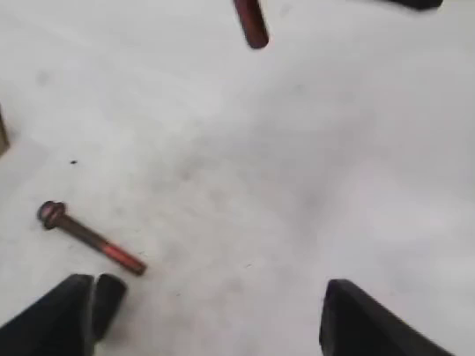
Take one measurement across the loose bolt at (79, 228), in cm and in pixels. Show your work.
Physical size ~ 7.3 cm
Edge pixels: (39, 208), (143, 261)
Size in pixels = sqrt((143 - 39)**2 + (261 - 208)**2) = 117 px
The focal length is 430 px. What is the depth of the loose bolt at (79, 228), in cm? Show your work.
Depth = focal length * physical size / size in pixels = 430 * 7.3 / 117 = 26.8 cm
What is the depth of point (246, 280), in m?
0.27
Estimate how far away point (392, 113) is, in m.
0.40
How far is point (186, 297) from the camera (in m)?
0.26
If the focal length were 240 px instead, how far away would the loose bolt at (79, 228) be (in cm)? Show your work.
Depth = focal length * physical size / size in pixels = 240 * 7.3 / 117 = 15.0 cm
